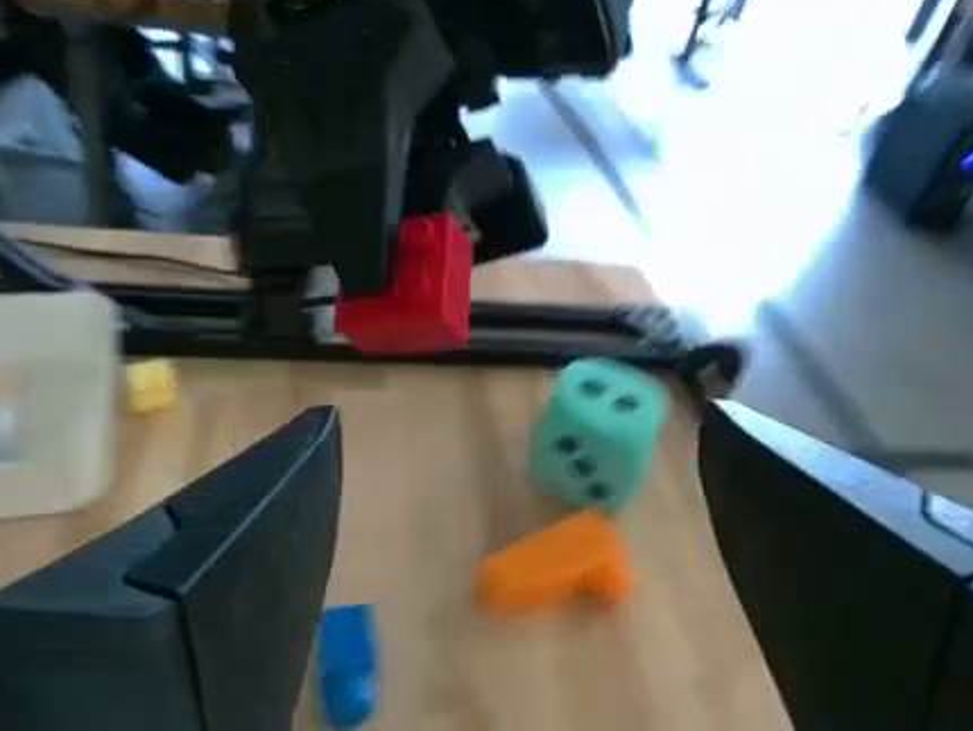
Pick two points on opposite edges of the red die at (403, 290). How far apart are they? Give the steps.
Physical span ~ 3.5 cm
Edge pixels: (403, 222), (403, 351)
Span in pixels = 351 - 222 = 129 px
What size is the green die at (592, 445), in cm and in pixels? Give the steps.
Physical span ~ 11.0 cm
Edge pixels: (568, 501), (627, 366)
Span in pixels = sqrt((627 - 568)**2 + (501 - 366)**2) = 147 px
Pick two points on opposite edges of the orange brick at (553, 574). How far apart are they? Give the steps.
Physical span ~ 4.8 cm
Edge pixels: (549, 527), (556, 604)
Span in pixels = sqrt((556 - 549)**2 + (604 - 527)**2) = 77 px
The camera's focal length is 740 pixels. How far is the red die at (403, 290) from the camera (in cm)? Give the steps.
Depth = focal length * physical span / span in pixels = 740 * 3.5 / 129 = 20.1 cm
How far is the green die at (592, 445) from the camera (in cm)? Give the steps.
Depth = focal length * physical span / span in pixels = 740 * 11.0 / 147 = 55.4 cm
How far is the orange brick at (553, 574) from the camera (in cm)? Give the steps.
Depth = focal length * physical span / span in pixels = 740 * 4.8 / 77 = 46.1 cm
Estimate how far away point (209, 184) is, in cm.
200.4
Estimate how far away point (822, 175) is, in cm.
351.2
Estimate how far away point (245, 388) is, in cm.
59.5
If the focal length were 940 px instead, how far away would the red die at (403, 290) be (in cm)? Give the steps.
Depth = focal length * physical span / span in pixels = 940 * 3.5 / 129 = 25.5 cm
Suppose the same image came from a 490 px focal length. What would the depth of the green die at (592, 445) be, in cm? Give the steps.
Depth = focal length * physical span / span in pixels = 490 * 11.0 / 147 = 36.7 cm
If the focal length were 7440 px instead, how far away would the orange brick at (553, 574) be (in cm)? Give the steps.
Depth = focal length * physical span / span in pixels = 7440 * 4.8 / 77 = 463.8 cm
